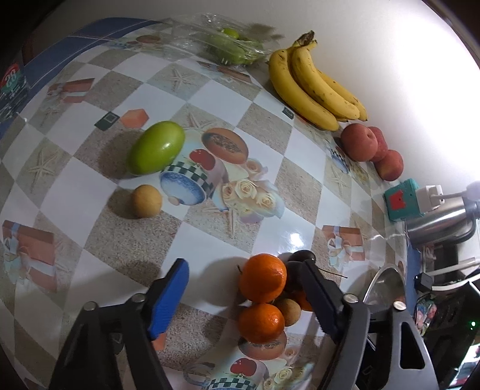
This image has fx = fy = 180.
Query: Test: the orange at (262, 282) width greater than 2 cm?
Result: Yes.
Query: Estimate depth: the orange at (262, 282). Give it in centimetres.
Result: 12.2 cm.
